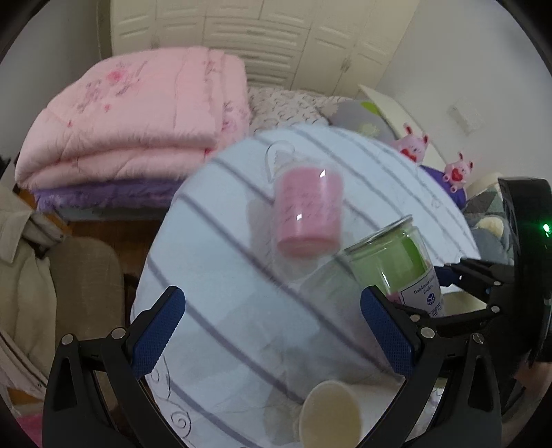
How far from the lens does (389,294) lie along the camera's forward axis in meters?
0.13

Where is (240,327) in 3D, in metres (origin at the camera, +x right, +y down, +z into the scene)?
(-0.024, 0.079, 0.152)

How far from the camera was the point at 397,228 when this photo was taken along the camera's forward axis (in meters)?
0.14

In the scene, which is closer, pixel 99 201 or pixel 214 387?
pixel 214 387

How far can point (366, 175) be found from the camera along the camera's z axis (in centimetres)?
27.3

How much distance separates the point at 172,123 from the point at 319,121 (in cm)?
86.0

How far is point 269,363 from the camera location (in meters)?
0.14

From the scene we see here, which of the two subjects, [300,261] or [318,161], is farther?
[318,161]

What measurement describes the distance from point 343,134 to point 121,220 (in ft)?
3.27

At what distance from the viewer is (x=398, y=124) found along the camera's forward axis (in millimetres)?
1017

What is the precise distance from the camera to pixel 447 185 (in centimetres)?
62.1

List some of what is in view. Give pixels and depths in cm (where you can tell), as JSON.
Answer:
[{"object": "transparent handled cup", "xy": [307, 213]}, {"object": "round bench", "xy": [242, 309], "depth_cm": 15.9}, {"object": "small cream cup", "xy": [329, 414]}]

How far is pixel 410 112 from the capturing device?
1206mm

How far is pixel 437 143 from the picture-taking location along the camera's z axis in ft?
3.32

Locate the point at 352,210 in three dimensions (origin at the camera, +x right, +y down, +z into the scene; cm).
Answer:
(9.4, -1.9, 23.4)

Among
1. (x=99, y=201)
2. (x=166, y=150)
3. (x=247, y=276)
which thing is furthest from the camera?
(x=99, y=201)

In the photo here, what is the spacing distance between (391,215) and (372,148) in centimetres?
13.7

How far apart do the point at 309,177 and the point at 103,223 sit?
3.543 ft
